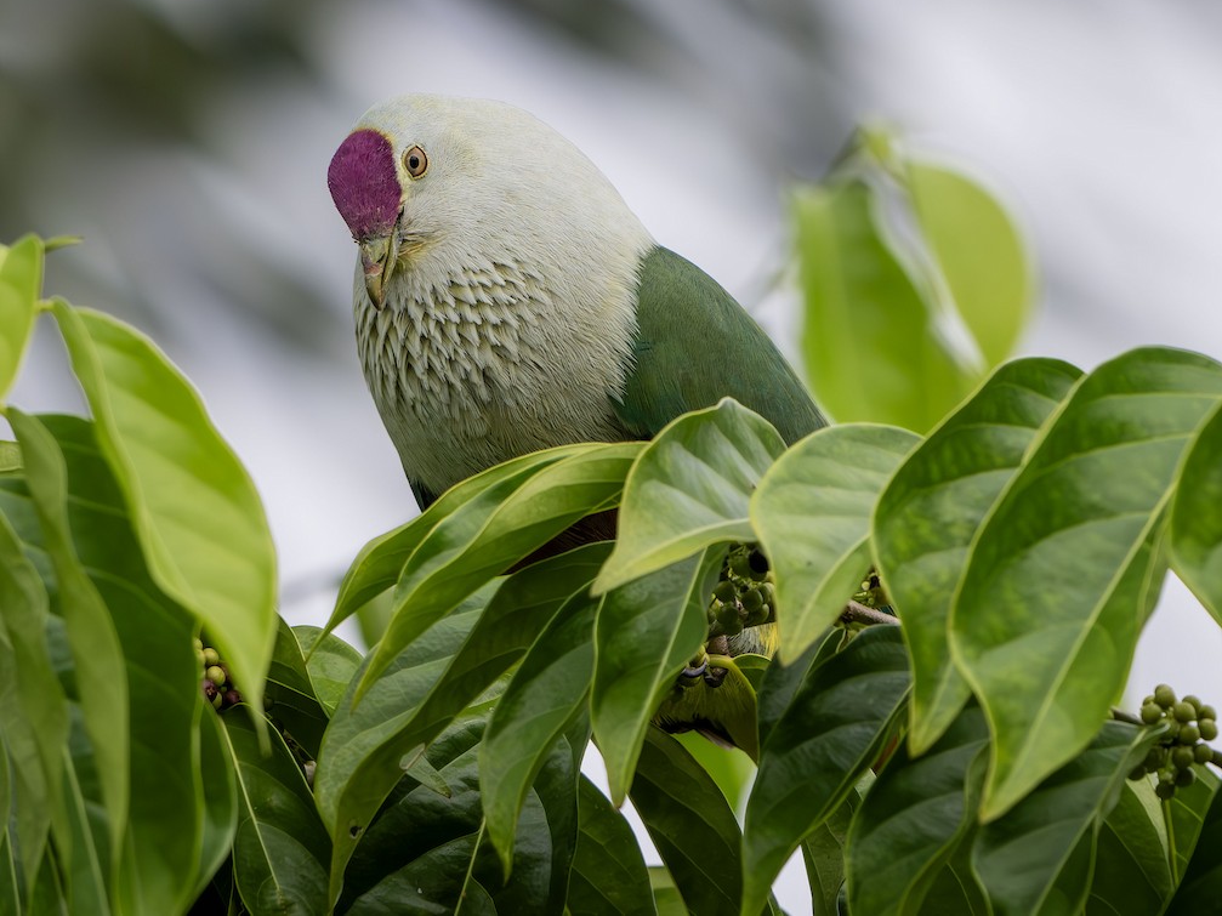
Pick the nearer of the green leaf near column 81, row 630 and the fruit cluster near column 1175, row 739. The green leaf.
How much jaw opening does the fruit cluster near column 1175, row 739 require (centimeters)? 2.2 centimeters.
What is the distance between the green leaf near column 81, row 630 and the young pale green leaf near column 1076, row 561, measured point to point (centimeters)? 23.3 centimeters.
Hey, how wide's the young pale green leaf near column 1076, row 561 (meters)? 0.044 meters.
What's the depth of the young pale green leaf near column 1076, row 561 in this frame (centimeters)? 54.0 centimeters.
